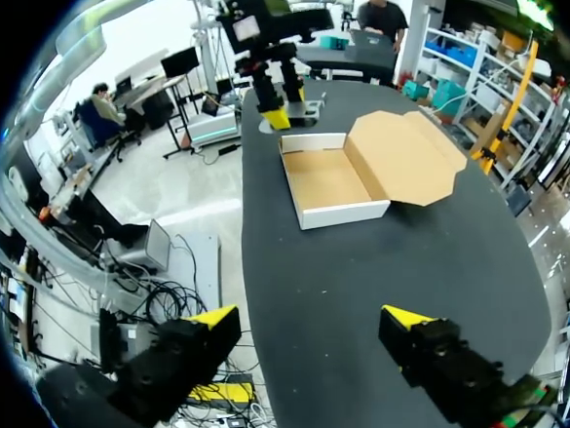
How big is the depth gap between pixel (346,192) and pixel (364,238)?
5.4 centimeters
What's the front-to-back distance from pixel (392,174) to pixel (206,213), relative to the camera?
102.8 centimeters
Quick check: how far is pixel (197,195) from pixel (346,192)?
134.5 centimeters
Which one's further back, pixel (423,96) or pixel (197,195)?
pixel (423,96)
How far away from the viewer does pixel (431,144) sit?
29.7 centimeters
